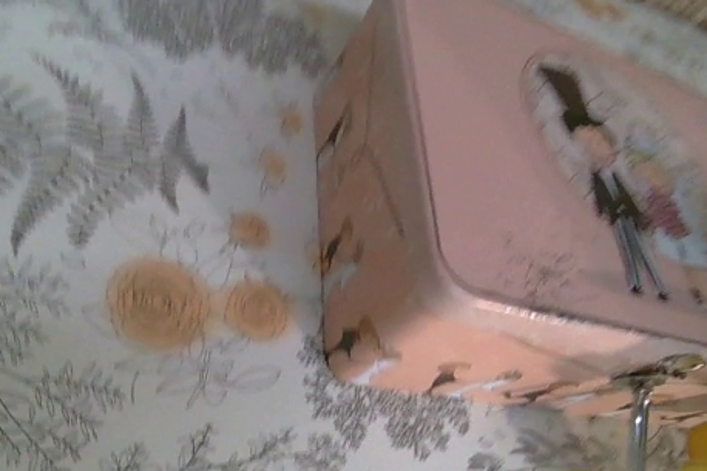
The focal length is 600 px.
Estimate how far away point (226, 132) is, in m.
0.293
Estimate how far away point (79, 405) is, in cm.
20.6
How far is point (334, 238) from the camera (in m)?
0.270
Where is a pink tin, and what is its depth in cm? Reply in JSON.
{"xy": [553, 221], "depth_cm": 22.6}
